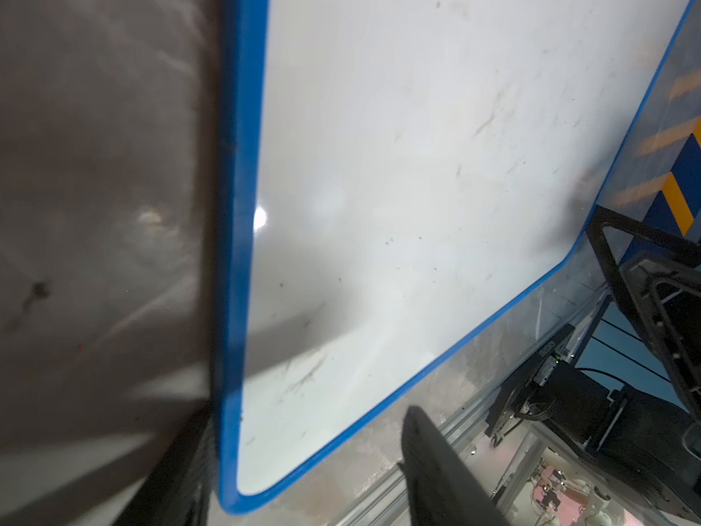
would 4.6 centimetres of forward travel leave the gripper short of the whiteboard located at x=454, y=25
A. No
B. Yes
A
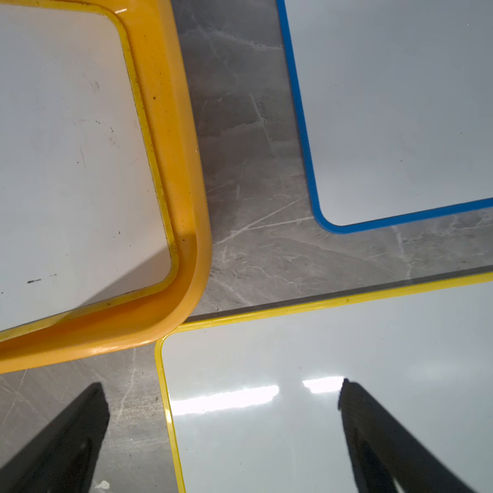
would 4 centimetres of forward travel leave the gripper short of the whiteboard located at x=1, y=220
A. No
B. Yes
B
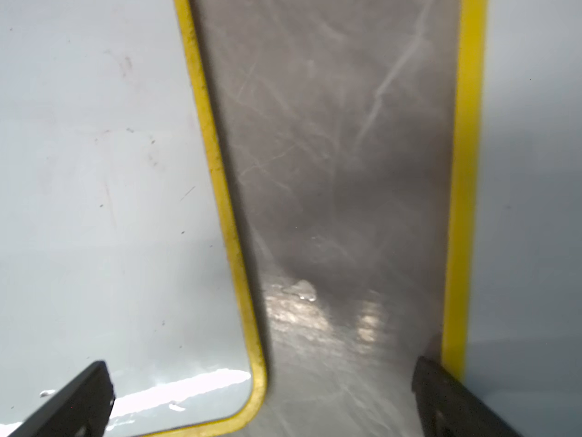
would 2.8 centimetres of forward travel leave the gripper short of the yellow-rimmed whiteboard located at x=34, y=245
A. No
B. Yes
B
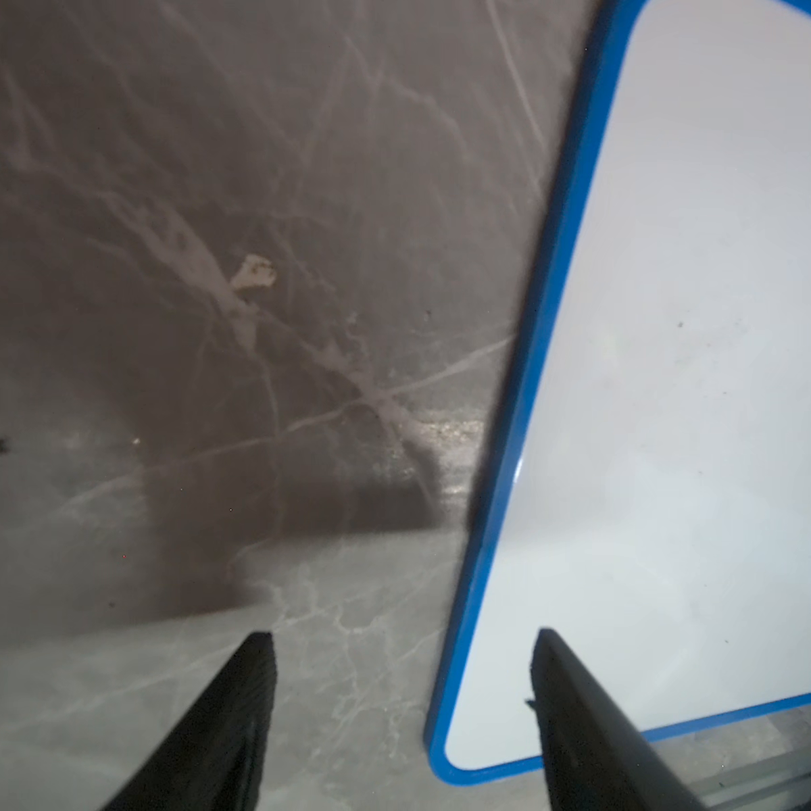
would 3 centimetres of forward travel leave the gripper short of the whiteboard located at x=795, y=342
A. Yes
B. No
A
